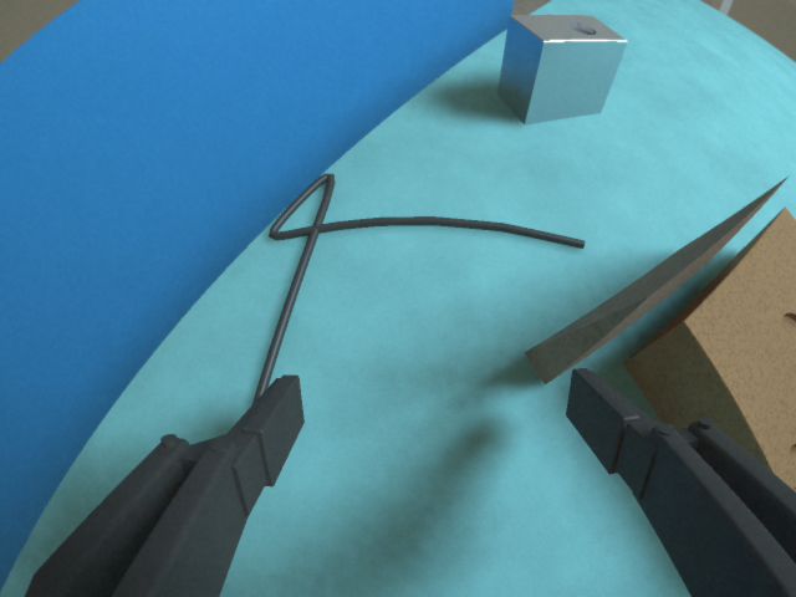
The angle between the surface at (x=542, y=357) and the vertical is 0°.
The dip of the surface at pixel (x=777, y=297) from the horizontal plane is 0°.
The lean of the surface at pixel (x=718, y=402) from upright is 0°.
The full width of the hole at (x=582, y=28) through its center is 0.019 metres.
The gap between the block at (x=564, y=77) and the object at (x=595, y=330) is 0.121 metres.
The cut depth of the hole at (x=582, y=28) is 0.004 metres.
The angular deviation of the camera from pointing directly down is 26°.
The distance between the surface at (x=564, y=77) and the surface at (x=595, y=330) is 0.184 metres.
